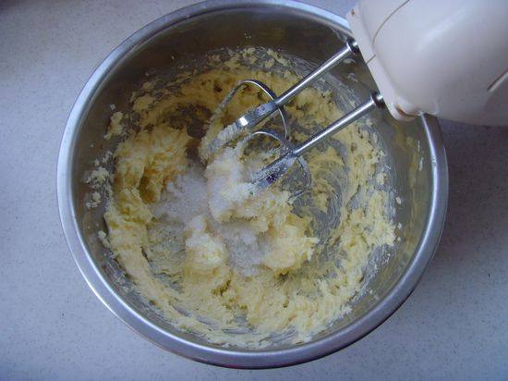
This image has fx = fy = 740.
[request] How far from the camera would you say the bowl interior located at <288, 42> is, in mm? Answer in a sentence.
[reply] The depth at the bowl interior located at <288, 42> is 445 mm.
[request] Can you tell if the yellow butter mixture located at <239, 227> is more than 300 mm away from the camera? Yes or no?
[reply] yes
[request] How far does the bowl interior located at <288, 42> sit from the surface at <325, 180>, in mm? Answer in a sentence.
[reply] The bowl interior located at <288, 42> lies at a distance from the surface at <325, 180> of about 95 mm.
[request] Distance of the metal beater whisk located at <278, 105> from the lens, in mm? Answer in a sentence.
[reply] Measured from the camera, the metal beater whisk located at <278, 105> is 443 mm away.
